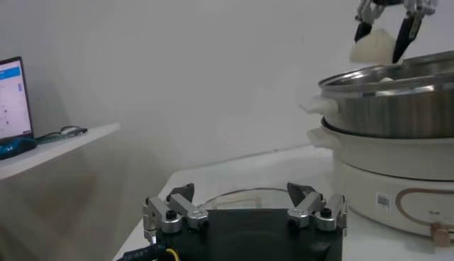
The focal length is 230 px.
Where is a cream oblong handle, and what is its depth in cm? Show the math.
Location: (323, 140)
Edge pixels: (317, 147), (328, 132)
Size in pixels = √((328 − 317)² + (147 − 132)²) = 19 px
Actual size ≈ 3.0 cm
Depth = focal length × actual size / size in pixels = 230 × 3.0 / 19 = 36.3 cm
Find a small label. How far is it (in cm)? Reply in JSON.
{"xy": [381, 198], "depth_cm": 33.0}
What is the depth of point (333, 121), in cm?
38.0
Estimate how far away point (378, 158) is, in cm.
31.9
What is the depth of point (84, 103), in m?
0.782
